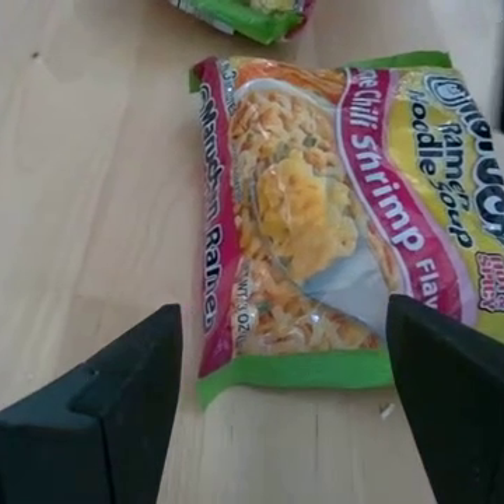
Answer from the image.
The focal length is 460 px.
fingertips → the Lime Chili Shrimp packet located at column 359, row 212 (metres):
0.051
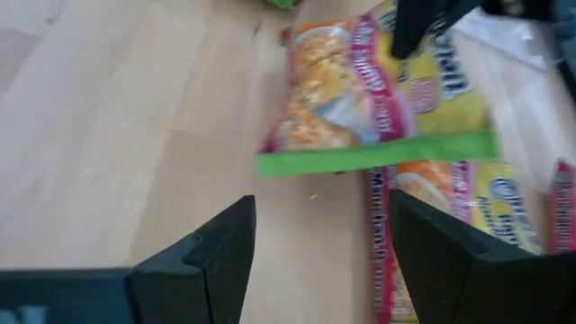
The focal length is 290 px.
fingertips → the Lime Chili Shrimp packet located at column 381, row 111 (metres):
0.081
